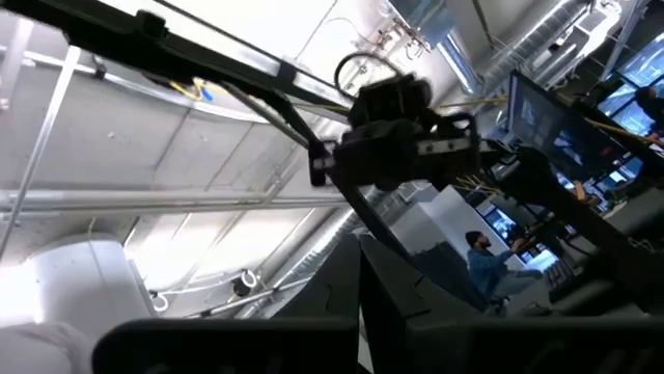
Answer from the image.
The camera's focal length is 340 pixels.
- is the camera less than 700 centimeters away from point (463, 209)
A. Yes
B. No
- A.
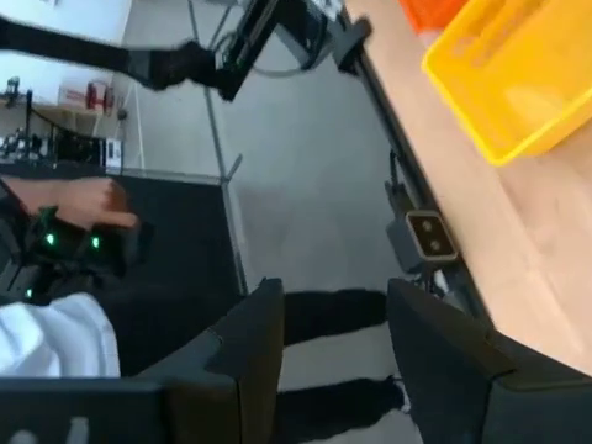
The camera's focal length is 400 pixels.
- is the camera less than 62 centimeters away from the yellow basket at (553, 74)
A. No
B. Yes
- B.
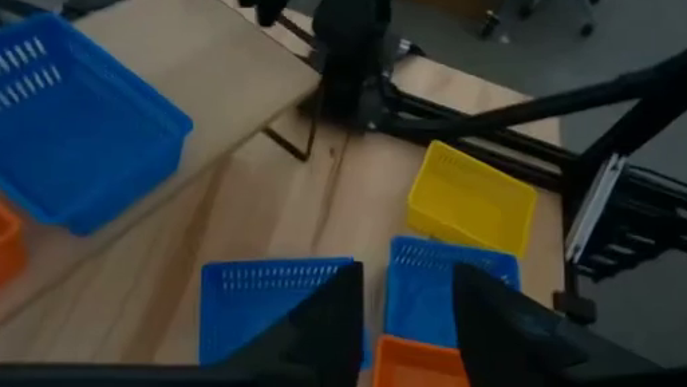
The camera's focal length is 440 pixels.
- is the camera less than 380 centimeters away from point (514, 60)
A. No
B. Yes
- B.
